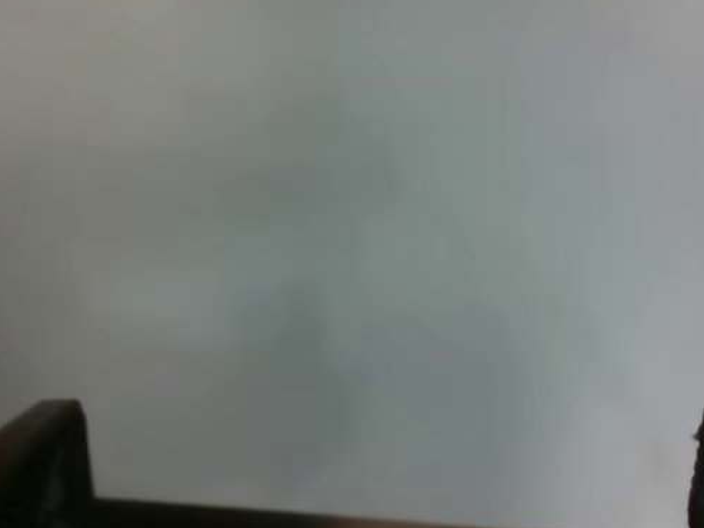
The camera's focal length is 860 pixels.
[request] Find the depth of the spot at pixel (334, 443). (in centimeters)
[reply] approximately 31.7 cm
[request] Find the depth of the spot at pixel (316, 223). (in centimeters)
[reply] approximately 32.3 cm
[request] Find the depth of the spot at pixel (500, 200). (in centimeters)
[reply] approximately 31.8 cm
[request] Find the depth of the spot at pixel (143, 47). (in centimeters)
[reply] approximately 33.3 cm
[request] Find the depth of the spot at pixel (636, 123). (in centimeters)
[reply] approximately 31.6 cm
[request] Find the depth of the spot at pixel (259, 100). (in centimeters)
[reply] approximately 32.8 cm
